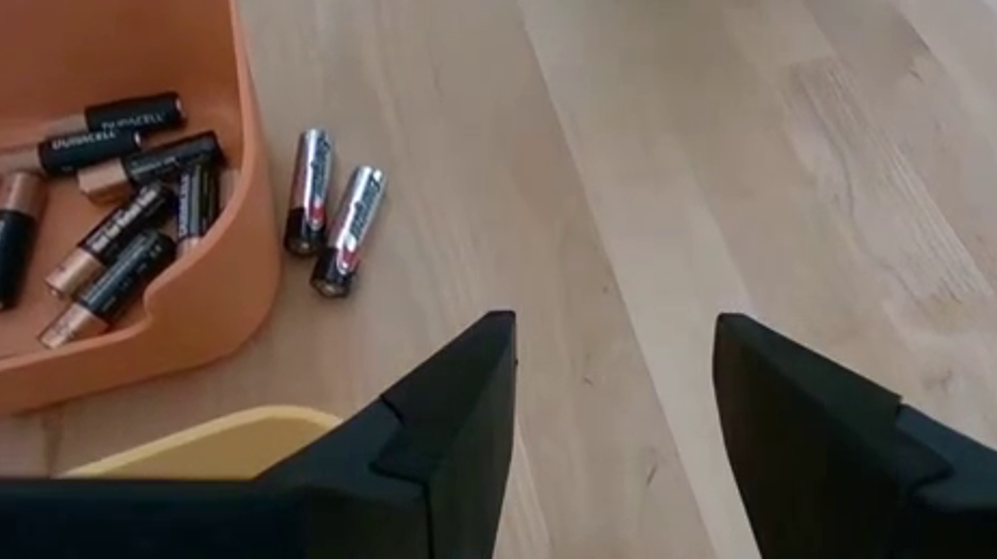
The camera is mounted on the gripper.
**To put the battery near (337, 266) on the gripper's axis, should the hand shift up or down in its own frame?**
In the gripper's own frame, pointing straight at the battery near (337, 266) requires the gripper to move down.

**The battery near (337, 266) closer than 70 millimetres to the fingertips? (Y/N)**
N

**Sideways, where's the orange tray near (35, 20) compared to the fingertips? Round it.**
The arm's lateral step to align the jaws with the orange tray near (35, 20) is 19 centimetres left.

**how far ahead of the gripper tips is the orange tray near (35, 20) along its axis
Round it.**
Moving straight along its axis, the tool tip reaches the level of the orange tray near (35, 20) after 16 centimetres.

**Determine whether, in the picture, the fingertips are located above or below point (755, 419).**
The fingertips appear above point (755, 419) in the picture.

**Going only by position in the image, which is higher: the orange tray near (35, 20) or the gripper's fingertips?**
The orange tray near (35, 20) is higher in the image.

